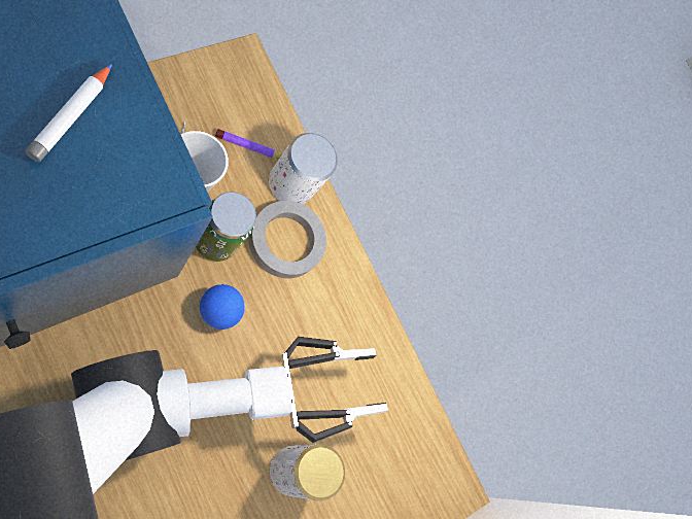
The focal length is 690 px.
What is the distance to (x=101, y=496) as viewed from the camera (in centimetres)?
85.1

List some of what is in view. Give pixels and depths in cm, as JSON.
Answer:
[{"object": "can", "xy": [303, 168], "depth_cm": 95.4}, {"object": "marker", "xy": [247, 143], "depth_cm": 104.1}]

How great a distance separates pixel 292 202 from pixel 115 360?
1.228ft

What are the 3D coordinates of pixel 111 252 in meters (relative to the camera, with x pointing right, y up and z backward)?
(-0.233, 0.007, -0.674)

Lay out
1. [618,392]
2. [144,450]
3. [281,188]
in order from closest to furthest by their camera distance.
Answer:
1. [144,450]
2. [281,188]
3. [618,392]

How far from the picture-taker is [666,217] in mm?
2335

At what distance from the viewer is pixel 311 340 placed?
0.910 meters

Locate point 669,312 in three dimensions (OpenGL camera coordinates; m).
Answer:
(1.010, -0.166, -2.230)

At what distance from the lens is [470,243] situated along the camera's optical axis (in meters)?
2.027

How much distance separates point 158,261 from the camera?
803 mm

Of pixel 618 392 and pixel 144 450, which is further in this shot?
pixel 618 392

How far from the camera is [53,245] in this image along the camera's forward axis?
65.5cm

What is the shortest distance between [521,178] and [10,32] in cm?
171.1

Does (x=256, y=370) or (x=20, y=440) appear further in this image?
(x=256, y=370)

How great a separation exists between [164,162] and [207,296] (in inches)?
9.91

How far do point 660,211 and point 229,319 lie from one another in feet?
6.103

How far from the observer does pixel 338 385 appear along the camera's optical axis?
39.56 inches

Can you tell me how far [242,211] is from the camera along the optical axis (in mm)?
893
